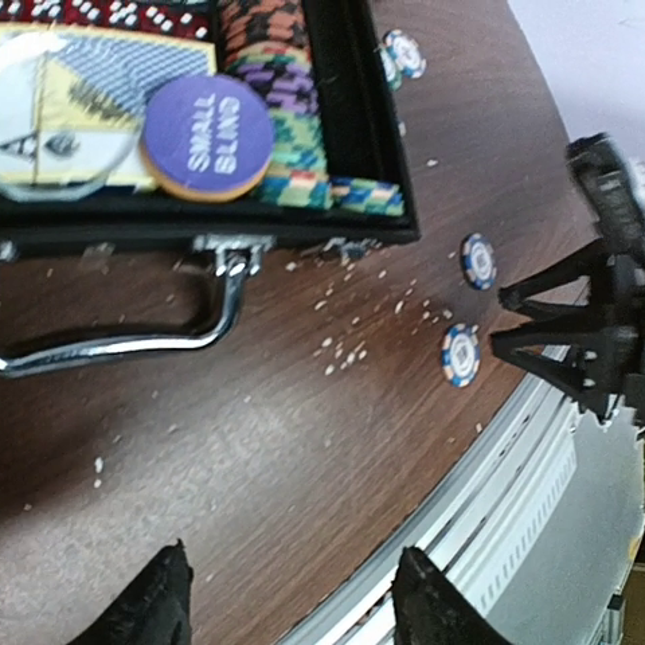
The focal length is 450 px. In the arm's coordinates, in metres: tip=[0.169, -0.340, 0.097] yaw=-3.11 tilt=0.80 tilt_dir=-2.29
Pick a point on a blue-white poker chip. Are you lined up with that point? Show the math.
Blue-white poker chip: at (477, 251)
Going straight down, the gripper lands at: (161, 493)
Gap right in the picture ≈ 0.219 m
Gap up in the picture ≈ 0.139 m
Picture right, in the arm's axes = (cos(yaw), sin(yaw)) = (cos(-3.11), sin(-3.11)) = (-1.000, -0.032)
Picture up, in the arm's axes = (-sin(yaw), cos(yaw)) = (0.032, -1.000)
Move = gap right · picture right + gap up · picture up = 0.219 · (-1.000, -0.032) + 0.139 · (0.032, -1.000) = (-0.215, -0.146) m
New position = tip + move = (0.169, -0.340) + (-0.215, -0.146) = (-0.046, -0.486) m
Length of the move = √((-0.215)² + (-0.146)²) = 0.260 m
Lined up (within 0.02 m)? 0.260 ≥ 0.02, so no
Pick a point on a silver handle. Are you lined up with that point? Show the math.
Silver handle: at (104, 346)
Going straight down, the gripper lands at: (161, 493)
Gap right in the picture ≈ -0.026 m
Gap up in the picture ≈ 0.056 m
Picture right, in the arm's axes = (cos(yaw), sin(yaw)) = (cos(-3.11), sin(-3.11)) = (-1.000, -0.032)
Picture up, in the arm's axes = (-sin(yaw), cos(yaw)) = (0.032, -1.000)
Move = gap right · picture right + gap up · picture up = -0.026 · (-1.000, -0.032) + 0.056 · (0.032, -1.000) = (0.028, -0.055) m
New position = tip + move = (0.169, -0.340) + (0.028, -0.055) = (0.197, -0.395) m
Length of the move = √(0.028² + (-0.055)²) = 0.062 m
Lined up (within 0.02 m)? 0.062 ≥ 0.02, so no
